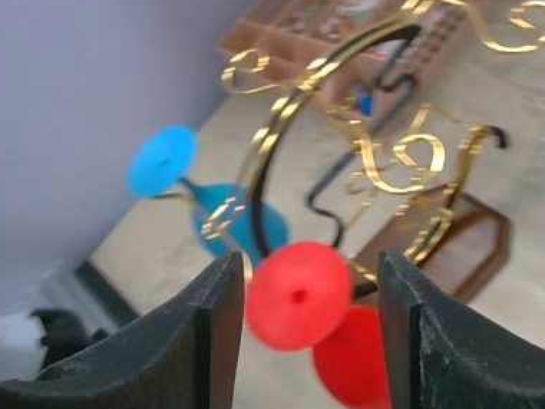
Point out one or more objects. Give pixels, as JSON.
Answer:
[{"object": "red glass", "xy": [299, 293]}]

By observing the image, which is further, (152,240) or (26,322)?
(152,240)

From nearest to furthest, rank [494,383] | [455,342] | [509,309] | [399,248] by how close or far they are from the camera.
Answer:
[494,383] → [455,342] → [509,309] → [399,248]

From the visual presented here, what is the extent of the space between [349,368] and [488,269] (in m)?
0.233

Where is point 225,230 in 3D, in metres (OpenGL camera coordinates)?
(-0.036, -0.020, -0.452)

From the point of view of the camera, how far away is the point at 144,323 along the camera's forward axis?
0.318 ft

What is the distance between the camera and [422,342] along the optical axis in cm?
8.8

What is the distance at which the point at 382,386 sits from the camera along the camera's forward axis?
0.411 metres

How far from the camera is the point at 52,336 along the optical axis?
642mm

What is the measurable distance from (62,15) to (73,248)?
371 millimetres

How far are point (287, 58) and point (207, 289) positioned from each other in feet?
2.584

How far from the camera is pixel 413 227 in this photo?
0.633 meters

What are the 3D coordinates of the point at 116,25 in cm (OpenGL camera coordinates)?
(-23.4, 27.1, -86.2)

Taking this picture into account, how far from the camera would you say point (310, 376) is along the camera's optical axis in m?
0.618

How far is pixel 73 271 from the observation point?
3.097 feet

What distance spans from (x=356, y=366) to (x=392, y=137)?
404 millimetres

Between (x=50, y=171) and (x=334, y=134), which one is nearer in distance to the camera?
(x=334, y=134)

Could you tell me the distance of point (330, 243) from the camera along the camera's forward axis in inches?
27.49
